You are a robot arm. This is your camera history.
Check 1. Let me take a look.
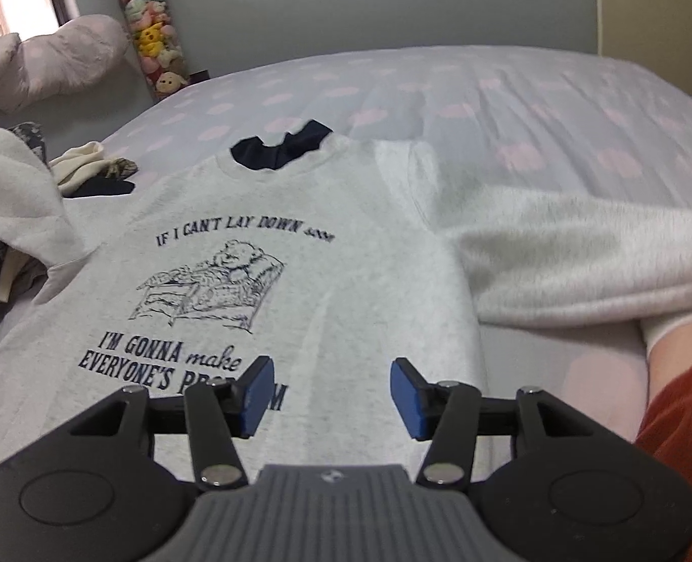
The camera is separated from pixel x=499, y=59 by 82.6 centimeters.
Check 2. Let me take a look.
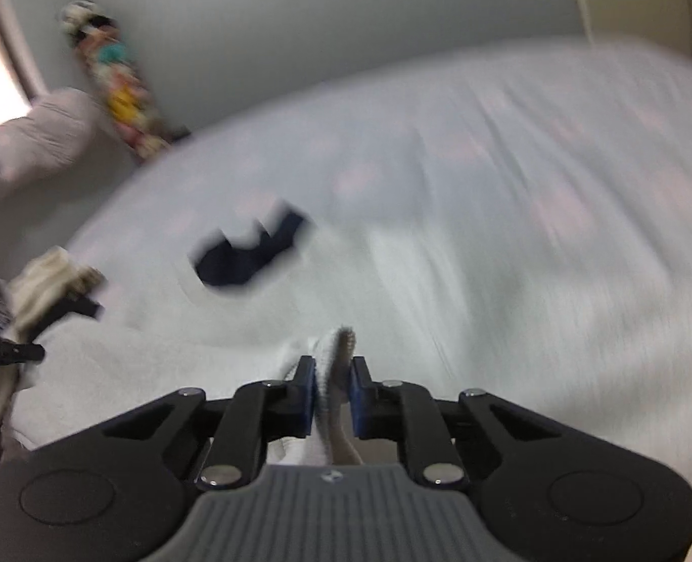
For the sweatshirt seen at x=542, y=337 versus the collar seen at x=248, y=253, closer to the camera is the sweatshirt.
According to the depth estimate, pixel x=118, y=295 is 48.7 centimeters from the camera.
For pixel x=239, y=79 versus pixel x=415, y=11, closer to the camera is pixel x=415, y=11.
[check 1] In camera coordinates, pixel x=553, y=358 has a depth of 23.9 centimeters.
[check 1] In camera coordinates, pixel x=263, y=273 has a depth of 33.5 centimeters.
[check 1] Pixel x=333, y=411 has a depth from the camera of 22.8 centimeters.
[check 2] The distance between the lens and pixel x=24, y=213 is 123.1 centimeters.
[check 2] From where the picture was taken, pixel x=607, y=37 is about 112.2 centimeters away.
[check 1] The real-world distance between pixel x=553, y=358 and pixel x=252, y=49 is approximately 219.8 centimeters.
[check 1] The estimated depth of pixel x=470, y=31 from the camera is 146.3 centimeters.
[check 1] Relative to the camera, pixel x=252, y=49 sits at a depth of 180.7 centimeters.
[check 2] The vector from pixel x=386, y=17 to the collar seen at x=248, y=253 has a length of 156.1 centimeters.
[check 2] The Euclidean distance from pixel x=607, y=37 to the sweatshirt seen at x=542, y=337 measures 179.0 centimeters.
